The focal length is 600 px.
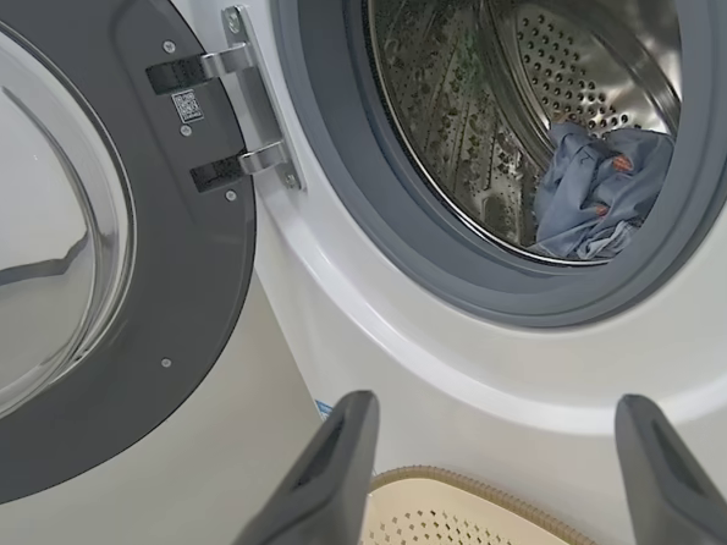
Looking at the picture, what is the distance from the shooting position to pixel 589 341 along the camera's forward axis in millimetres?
365

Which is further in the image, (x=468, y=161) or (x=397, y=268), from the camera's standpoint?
(x=468, y=161)

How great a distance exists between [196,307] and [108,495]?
45.7cm

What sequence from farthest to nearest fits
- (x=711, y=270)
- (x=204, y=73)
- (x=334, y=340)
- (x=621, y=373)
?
1. (x=334, y=340)
2. (x=204, y=73)
3. (x=621, y=373)
4. (x=711, y=270)

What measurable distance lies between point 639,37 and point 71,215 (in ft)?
1.626

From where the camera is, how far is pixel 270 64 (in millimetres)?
458

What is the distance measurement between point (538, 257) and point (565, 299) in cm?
11.3

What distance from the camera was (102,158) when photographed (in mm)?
439

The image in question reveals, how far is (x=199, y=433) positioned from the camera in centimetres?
88.6

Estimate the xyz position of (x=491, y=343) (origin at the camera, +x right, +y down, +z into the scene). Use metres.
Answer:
(0.095, 0.054, 0.434)

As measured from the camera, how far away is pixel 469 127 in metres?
0.637

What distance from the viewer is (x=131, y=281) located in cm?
47.4

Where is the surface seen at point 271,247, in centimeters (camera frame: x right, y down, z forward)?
(-7.8, -2.1, 56.2)

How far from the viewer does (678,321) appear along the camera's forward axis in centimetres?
30.8

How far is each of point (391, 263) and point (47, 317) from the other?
246 millimetres

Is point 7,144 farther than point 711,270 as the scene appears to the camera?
Yes

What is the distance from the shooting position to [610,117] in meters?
0.589

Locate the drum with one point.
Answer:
[552,33]
